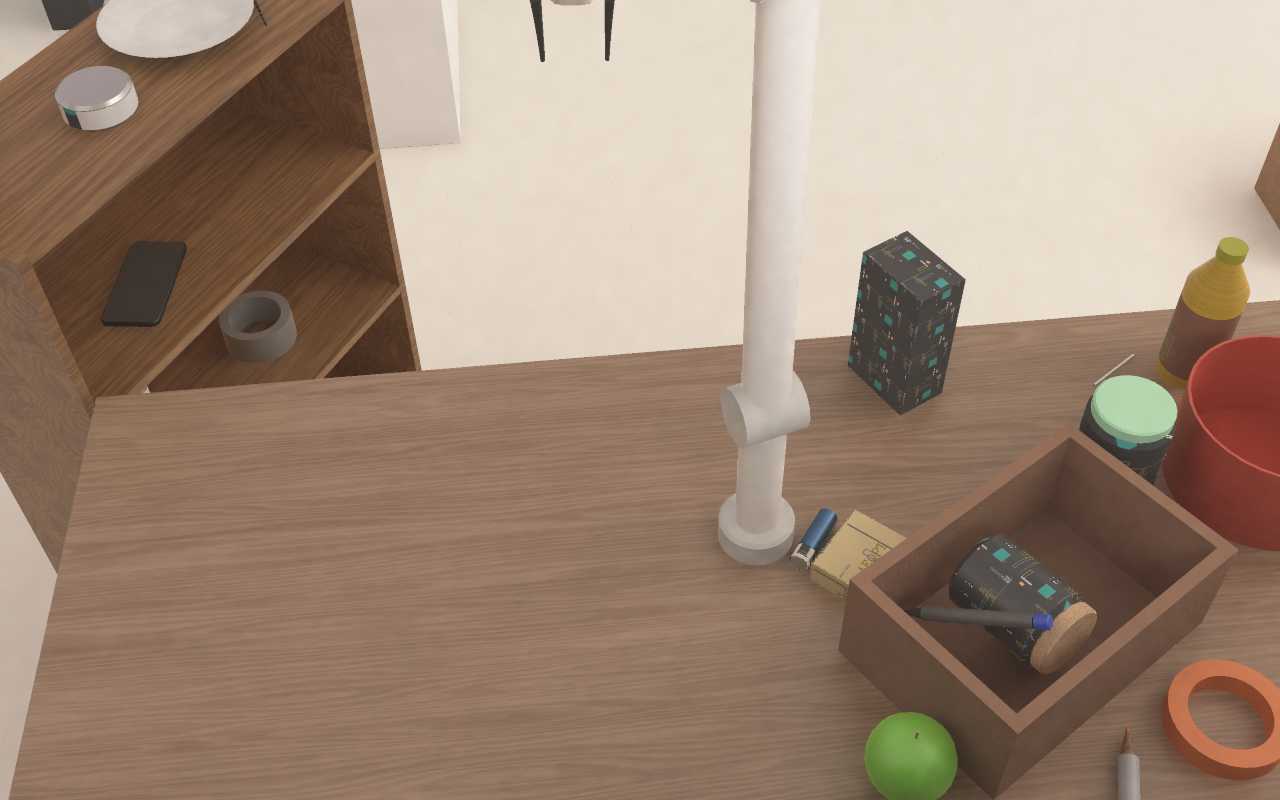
I'm wondering how far the battery at pixel (813, 539) is from point (51, 186).
a. 1.85 m b. 0.90 m
b
farther from camera: the jar at pixel (1023, 591) or the bottle at pixel (1205, 311)?
a. the bottle b. the jar
a
Which is nearer to the camera, would you say: point (124, 31) or the battery at pixel (813, 539)?
a. point (124, 31) b. the battery at pixel (813, 539)
b
Checking: how far is point (51, 186) from my camera right now?
a. 1.53 m b. 2.53 m
a
Point (302, 23) and point (501, 306): which one is nearer to the camera?
a. point (501, 306) b. point (302, 23)
b
